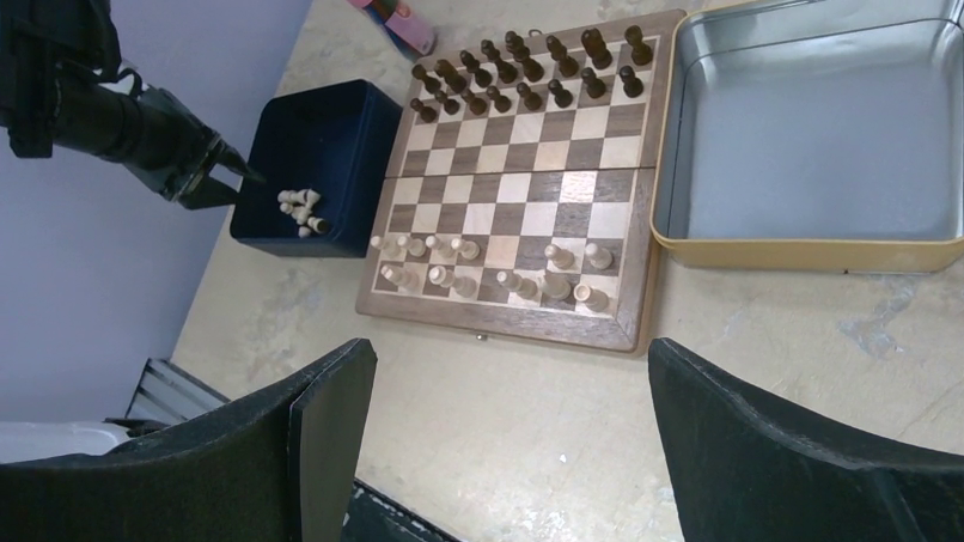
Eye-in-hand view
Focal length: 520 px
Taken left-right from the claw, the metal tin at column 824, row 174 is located twenty-two centimetres to the right.
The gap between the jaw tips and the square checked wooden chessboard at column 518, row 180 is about thirty-three centimetres.
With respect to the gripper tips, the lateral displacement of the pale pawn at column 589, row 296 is five centimetres to the right.
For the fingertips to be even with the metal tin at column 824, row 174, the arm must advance twenty-one centimetres.
